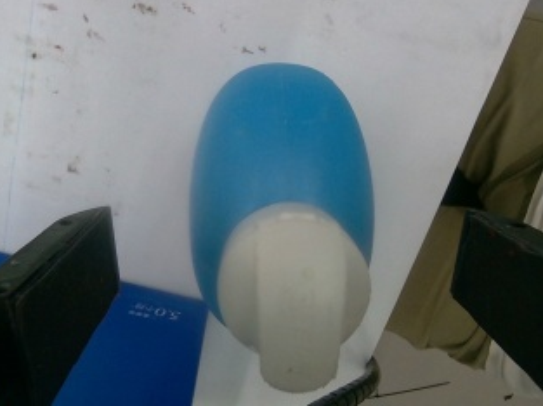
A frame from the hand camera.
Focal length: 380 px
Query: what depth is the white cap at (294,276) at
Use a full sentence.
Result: The distance between the lens and the white cap at (294,276) is 2.8 in.
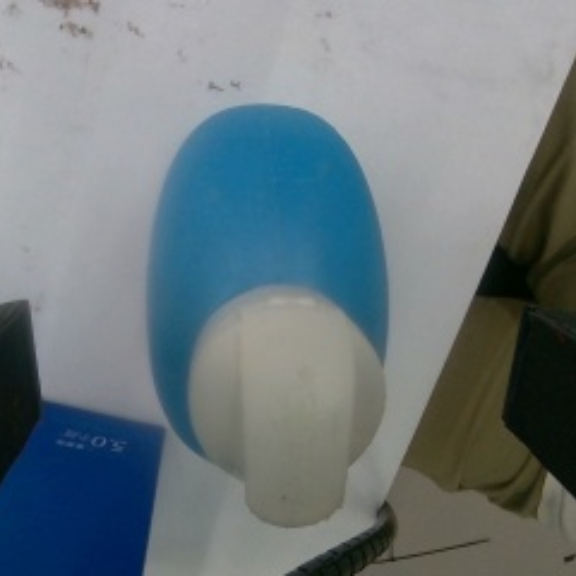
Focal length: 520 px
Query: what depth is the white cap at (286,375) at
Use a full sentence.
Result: The distance between the lens and the white cap at (286,375) is 3.0 in.
